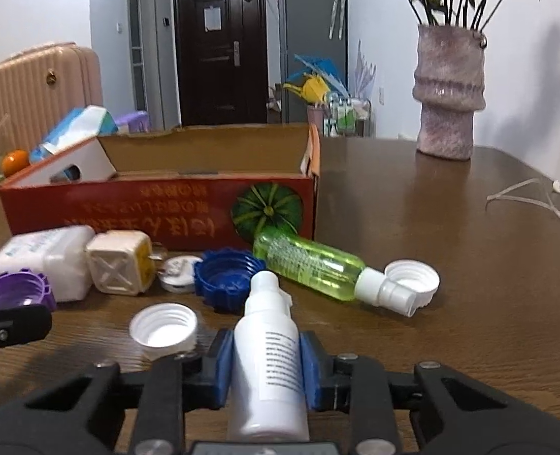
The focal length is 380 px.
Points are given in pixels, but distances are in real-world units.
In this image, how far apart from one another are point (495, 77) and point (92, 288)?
2.964 ft

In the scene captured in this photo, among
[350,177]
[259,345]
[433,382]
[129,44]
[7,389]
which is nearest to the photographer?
[433,382]

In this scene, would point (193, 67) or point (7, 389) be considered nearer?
point (7, 389)

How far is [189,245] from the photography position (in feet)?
1.073

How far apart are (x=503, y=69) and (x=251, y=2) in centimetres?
436.2

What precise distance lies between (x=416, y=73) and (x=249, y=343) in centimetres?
64.0

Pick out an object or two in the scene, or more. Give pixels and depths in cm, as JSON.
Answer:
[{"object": "white spray bottle", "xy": [269, 361], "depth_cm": 11.8}]

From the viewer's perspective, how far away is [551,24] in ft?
1.593

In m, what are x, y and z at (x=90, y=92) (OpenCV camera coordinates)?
(-0.379, -0.278, 0.660)

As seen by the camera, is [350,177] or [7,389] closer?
[7,389]

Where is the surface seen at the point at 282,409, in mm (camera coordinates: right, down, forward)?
(1, 52, 100)

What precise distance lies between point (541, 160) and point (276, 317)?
70.5 centimetres

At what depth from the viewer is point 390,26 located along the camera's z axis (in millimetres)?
1609

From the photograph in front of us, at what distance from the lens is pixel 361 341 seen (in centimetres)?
22.5

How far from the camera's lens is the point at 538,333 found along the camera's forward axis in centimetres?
21.8

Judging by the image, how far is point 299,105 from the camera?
3072mm

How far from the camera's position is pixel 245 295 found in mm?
248

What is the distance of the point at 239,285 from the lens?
26.1 centimetres
